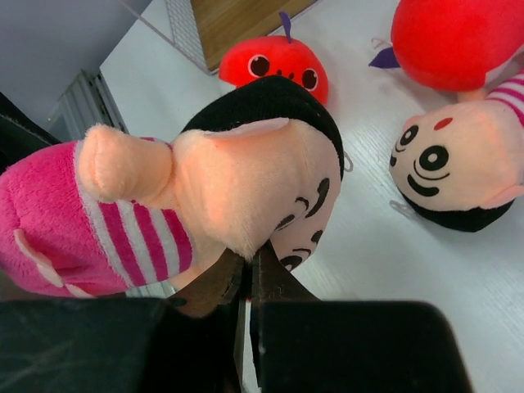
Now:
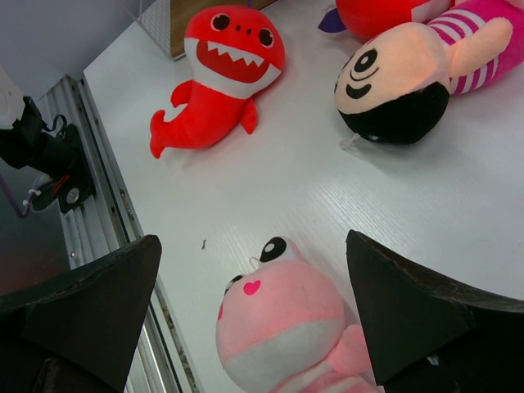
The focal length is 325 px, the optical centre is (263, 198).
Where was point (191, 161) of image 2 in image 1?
hidden
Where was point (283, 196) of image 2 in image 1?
[331, 252]
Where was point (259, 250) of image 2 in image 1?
hidden
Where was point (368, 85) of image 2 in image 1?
[436, 189]
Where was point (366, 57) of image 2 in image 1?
[434, 155]
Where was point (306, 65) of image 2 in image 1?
[351, 96]
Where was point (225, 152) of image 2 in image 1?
hidden
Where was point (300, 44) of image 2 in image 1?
[344, 66]
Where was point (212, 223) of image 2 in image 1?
hidden
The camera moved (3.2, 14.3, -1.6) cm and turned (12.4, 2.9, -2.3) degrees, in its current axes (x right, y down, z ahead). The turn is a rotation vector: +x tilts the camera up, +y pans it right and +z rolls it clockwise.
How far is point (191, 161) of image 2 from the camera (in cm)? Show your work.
Match in image 1: hidden, so can't triangulate
Depth ≈ 45.0 cm
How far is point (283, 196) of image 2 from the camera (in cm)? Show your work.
Match in image 1: (331, 252)
Lens distortion: small
Corrected for the turn = (331, 252) rotated by (-12.4, -2.9, 2.3) degrees = (314, 330)
Shift in y = 330 - 196 = 134 px
Pixels from centre = 330 - 198 = 132 px
Depth = (focal length * move down - pixels from centre * move ahead) / shift = (325 * 14.3 - 132 * (-1.6)) / 134 = (4647.5 - (-211.2)) / 134 = 4858.7 / 134 = 36.3 cm
